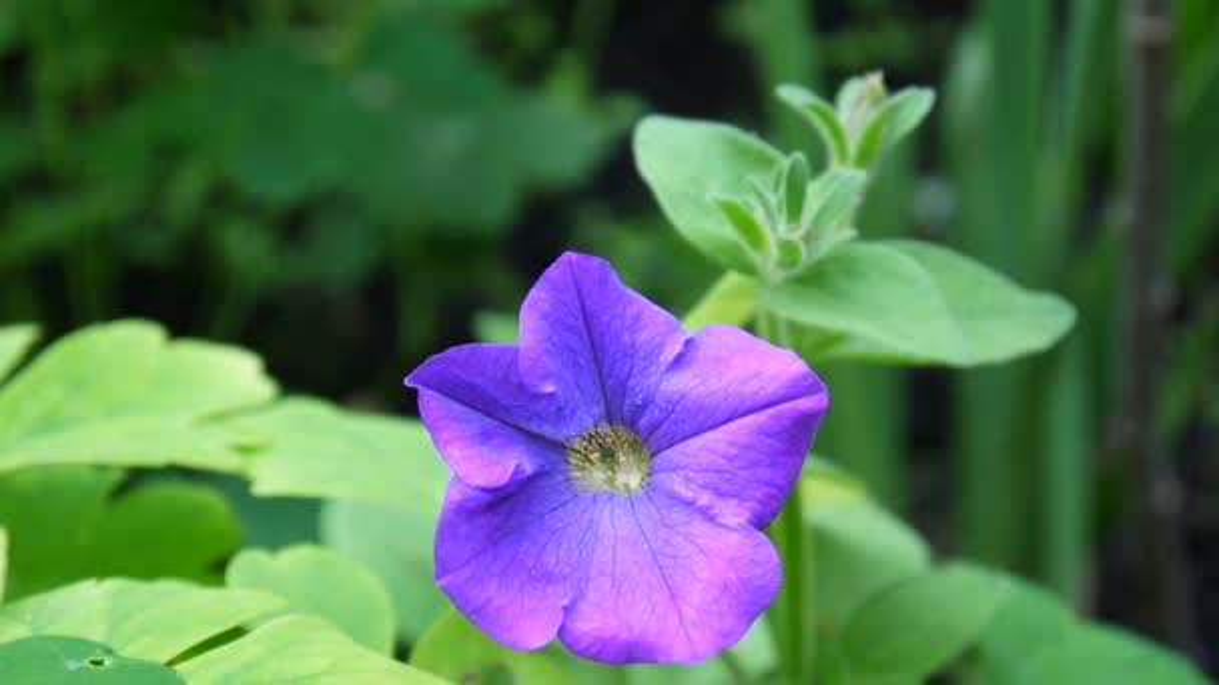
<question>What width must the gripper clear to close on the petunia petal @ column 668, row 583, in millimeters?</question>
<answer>31 millimetres</answer>
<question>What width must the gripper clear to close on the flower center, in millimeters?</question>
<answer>13 millimetres</answer>
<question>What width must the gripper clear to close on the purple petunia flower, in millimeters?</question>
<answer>62 millimetres</answer>
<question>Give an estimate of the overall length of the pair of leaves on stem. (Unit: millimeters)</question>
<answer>72 millimetres</answer>
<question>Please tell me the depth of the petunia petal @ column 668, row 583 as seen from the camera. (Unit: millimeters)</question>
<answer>323 millimetres</answer>
